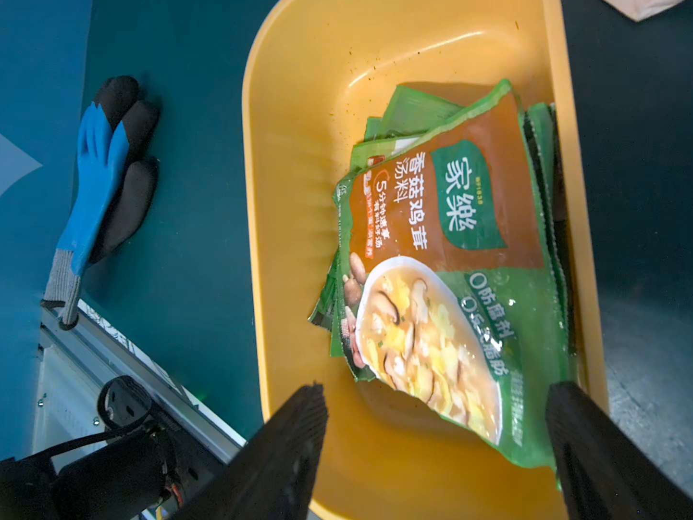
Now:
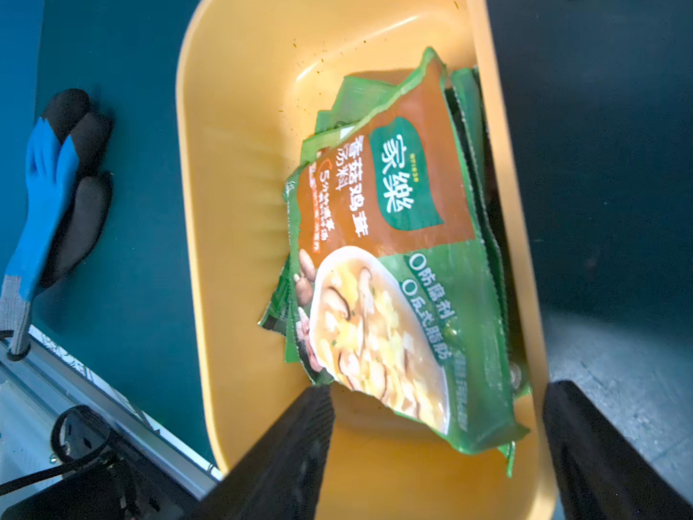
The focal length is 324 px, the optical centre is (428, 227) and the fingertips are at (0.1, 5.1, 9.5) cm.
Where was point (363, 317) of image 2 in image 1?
[414, 324]
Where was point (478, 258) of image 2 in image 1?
[545, 286]
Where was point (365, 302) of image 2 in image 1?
[417, 310]
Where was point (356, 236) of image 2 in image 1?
[414, 249]
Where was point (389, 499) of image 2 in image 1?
[431, 495]
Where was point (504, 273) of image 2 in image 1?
[568, 302]
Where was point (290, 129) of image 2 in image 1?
[339, 133]
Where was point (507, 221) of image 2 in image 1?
[575, 253]
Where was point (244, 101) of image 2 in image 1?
[300, 107]
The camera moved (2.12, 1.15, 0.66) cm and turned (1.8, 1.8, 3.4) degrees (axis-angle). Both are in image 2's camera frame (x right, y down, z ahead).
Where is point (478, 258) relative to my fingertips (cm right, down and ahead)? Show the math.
Same point in image 1: (545, 286)
Lens distortion: small
With the camera's turn undone = (545, 286) rotated by (-1.8, -1.8, -3.4) degrees = (538, 289)
Disparity in x = 538 - 478 = 60 px
Pixels from centre = 538 - 428 = 110 px
Depth = (focal length * move right - pixels from centre * move ahead) / disparity = (324 * 2.12 - 110 * 0.66) / 60 = (686.88 - 72.6) / 60 = 614.28 / 60 = 10.2 cm
Right of the camera = (x - centre x) * depth / focal length = (478 - 428) * 10.2 / 324 = 1.6 cm
Down from the camera = (y - centre y) * depth / focal length = (258 - 227) * 10.2 / 324 = 1.0 cm
Offset = (right, down, depth) - fingertips = (1.6, 1.0, 10.2) - (0.1, 5.1, 9.5) = (1.5, -4.1, 0.7) cm
Between the fingers? no
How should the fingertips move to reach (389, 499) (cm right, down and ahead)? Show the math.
Same point in image 1: (431, 495)
Lens distortion: small
With the camera's turn undone = (431, 495) rotated by (-1.8, -1.8, -3.4) degrees = (437, 512)
Disparity in x = 437 - 389 = 48 px
Pixels from centre = 437 - 428 = 9 px
Depth = (focal length * move right - pixels from centre * move ahead) / disparity = (324 * 2.12 - 9 * 0.66) / 48 = (686.88 - 5.94) / 48 = 680.94 / 48 = 14.2 cm
Right of the camera ~ -1.7 cm
Down from the camera ~ 11.2 cm
Offset = (right, down, depth) - fingertips = (-1.7, 11.2, 14.2) - (0.1, 5.1, 9.5) = (-1.8, 6.1, 4.7) cm
Between the fingers? no
